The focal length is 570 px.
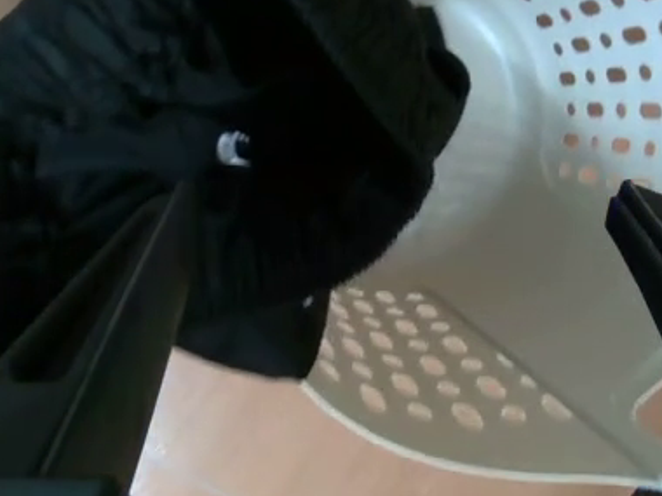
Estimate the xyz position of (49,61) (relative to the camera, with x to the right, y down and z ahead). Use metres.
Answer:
(-0.099, -0.066, 0.202)

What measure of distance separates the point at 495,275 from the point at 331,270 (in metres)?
0.322

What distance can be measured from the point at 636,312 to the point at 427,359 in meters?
0.160

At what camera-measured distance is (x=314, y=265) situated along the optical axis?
0.225 m

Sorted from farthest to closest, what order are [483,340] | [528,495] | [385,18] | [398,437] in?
1. [528,495]
2. [483,340]
3. [398,437]
4. [385,18]

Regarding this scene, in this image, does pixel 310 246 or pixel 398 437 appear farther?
pixel 398 437

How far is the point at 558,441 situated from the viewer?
0.338 metres

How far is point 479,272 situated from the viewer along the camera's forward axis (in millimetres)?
520

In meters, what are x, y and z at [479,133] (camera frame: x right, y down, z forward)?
(0.159, -0.124, 0.591)

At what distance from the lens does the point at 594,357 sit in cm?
39.6

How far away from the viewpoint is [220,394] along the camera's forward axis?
2.048ft

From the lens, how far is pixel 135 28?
19.7 cm

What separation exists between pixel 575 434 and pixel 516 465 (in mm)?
54

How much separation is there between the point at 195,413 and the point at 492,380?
1.163ft

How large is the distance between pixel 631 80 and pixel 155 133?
41.5 centimetres

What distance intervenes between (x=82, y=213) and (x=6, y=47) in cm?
6.9

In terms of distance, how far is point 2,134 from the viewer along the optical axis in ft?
0.750

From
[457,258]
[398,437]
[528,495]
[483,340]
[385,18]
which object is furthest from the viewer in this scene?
[528,495]

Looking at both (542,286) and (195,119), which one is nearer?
(195,119)

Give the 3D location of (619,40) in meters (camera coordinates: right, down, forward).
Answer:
(0.241, -0.174, 0.451)

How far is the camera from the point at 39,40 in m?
0.196

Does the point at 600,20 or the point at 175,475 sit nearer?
the point at 600,20

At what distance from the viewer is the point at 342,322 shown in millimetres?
428
